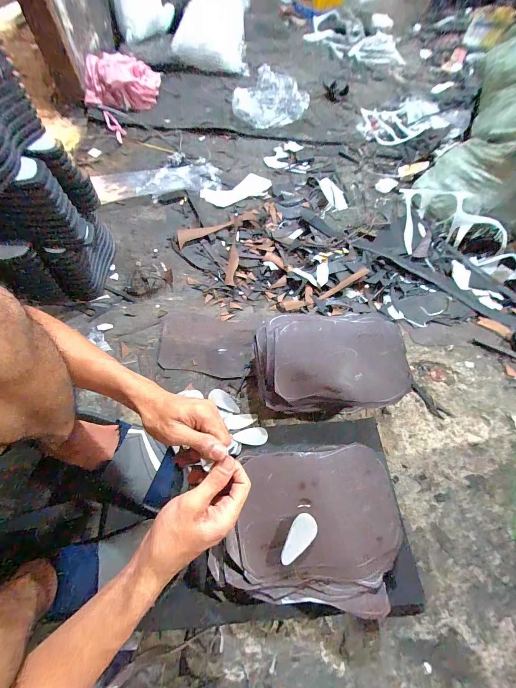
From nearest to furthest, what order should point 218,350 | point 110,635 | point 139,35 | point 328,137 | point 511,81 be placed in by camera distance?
point 110,635 → point 218,350 → point 511,81 → point 328,137 → point 139,35

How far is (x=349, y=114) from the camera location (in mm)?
1126

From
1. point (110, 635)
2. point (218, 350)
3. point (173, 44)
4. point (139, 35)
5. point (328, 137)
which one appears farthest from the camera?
point (139, 35)

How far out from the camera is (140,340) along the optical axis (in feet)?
2.05

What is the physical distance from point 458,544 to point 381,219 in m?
0.82

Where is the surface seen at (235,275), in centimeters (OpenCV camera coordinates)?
(-6.6, -19.7, 79.1)

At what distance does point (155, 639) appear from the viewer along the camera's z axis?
40.5 cm

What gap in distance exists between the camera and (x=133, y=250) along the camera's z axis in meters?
0.82

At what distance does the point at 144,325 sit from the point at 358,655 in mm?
711

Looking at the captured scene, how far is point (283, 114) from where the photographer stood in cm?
107.4

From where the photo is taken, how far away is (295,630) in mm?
420

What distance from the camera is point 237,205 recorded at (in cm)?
91.7

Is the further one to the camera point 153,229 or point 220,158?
point 220,158

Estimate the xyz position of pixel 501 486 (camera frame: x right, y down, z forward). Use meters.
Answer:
(0.463, 0.271, 0.521)

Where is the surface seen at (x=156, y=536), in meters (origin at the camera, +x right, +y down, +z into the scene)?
(-0.097, 0.183, 0.260)

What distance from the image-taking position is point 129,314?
0.69 m

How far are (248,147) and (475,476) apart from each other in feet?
4.10

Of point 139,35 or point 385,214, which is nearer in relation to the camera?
point 385,214

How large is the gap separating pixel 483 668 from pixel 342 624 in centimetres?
21.2

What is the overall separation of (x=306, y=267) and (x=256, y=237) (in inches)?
7.28

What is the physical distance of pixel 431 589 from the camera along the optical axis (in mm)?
452

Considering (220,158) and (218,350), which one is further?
(220,158)

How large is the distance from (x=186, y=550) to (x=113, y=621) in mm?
78
